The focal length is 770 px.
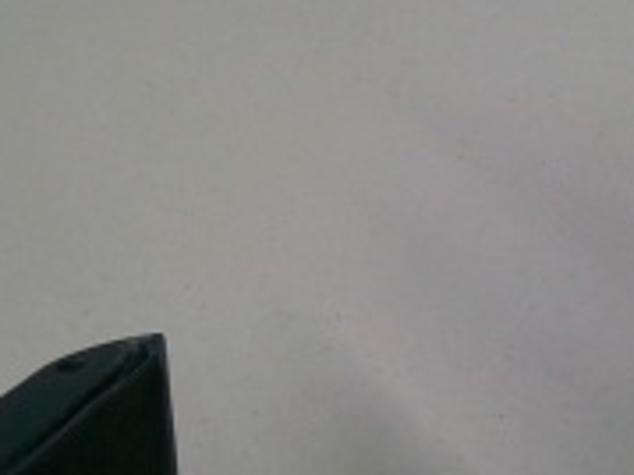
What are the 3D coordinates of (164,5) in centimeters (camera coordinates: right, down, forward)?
(-4.1, -6.4, 23.3)

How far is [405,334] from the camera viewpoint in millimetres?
146

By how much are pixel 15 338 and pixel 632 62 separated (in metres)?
0.147

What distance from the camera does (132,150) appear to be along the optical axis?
0.201m

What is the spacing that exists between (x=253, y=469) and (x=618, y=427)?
6.6cm

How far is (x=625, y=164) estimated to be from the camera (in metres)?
0.151

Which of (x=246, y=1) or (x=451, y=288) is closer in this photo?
(x=451, y=288)

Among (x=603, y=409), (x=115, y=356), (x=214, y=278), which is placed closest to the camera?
(x=115, y=356)

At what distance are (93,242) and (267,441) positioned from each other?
6.9 cm

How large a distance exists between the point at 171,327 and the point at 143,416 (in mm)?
87

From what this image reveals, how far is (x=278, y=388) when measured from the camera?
0.149m

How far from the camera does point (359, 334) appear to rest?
0.491 feet

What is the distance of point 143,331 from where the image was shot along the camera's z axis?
0.168 meters

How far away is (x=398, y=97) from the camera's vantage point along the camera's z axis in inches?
7.18

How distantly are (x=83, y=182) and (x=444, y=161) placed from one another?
0.292 ft

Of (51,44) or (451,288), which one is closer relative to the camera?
(451,288)

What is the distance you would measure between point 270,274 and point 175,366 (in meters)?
0.026

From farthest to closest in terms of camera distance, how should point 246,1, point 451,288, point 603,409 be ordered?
point 246,1, point 451,288, point 603,409

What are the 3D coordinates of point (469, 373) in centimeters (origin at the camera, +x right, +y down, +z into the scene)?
(2.8, 2.5, 13.7)

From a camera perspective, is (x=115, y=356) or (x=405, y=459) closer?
(x=115, y=356)

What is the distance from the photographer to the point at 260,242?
17.1cm

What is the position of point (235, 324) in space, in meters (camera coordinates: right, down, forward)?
(-0.016, 0.018, 0.161)

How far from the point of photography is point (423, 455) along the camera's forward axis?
131 mm
